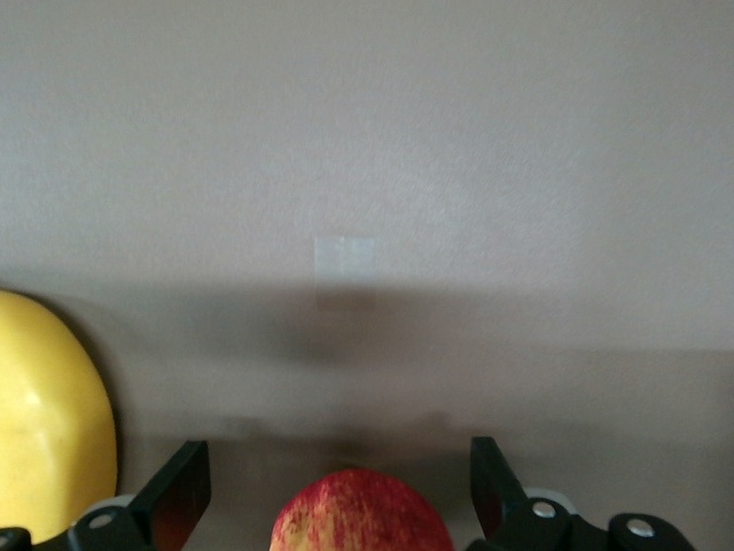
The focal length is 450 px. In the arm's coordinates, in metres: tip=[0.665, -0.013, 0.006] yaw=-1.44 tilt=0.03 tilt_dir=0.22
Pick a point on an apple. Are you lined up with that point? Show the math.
Apple: at (356, 510)
Going straight down, the gripper lands at: (345, 432)
Error right in the image ≈ 0.005 m
Error up in the image ≈ -0.013 m
Image right, in the arm's axes = (cos(yaw), sin(yaw)) = (cos(-1.44), sin(-1.44)) = (0.130, -0.991)
Image up, in the arm's axes = (-sin(yaw), cos(yaw)) = (0.991, 0.130)
Move = error right × image right + error up × image up = 0.005 × (0.130, -0.991) + (-0.013) × (0.991, 0.130) = (-0.012, -0.007) m
New position = tip + move = (0.665, -0.013) + (-0.012, -0.007) = (0.653, -0.020) m
Distance to move = √((-0.012)² + (-0.007)²) = 0.014 m
Lined up (within 0.02 m)? 0.014 < 0.02, so yes
